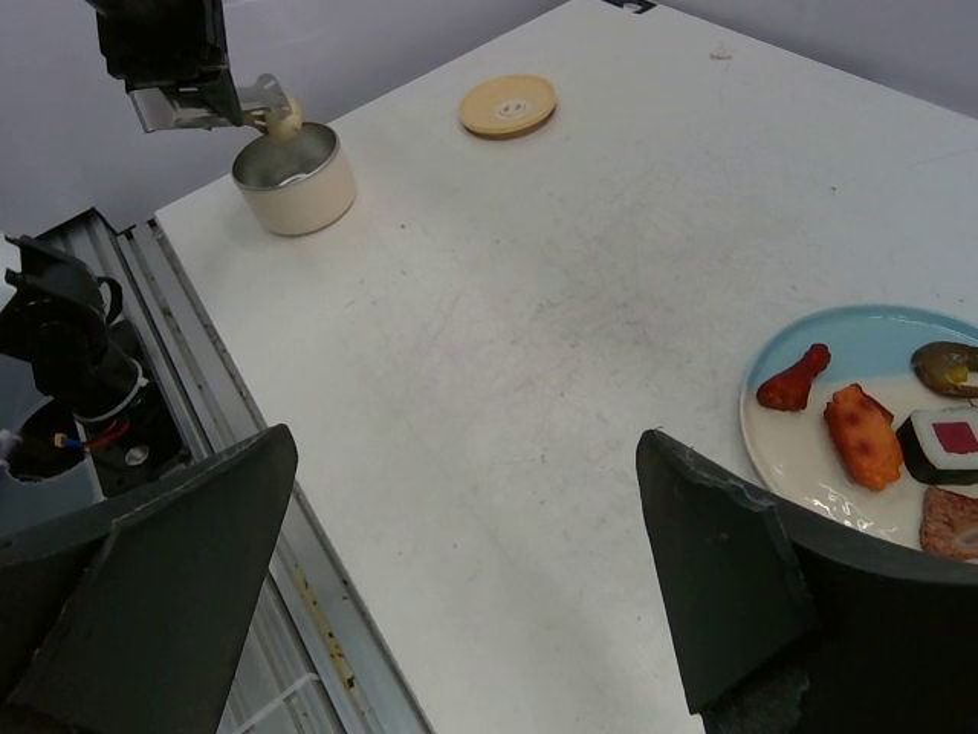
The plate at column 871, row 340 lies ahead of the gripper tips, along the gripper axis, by 21.5 cm.
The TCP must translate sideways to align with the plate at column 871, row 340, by 28.5 cm to the right.
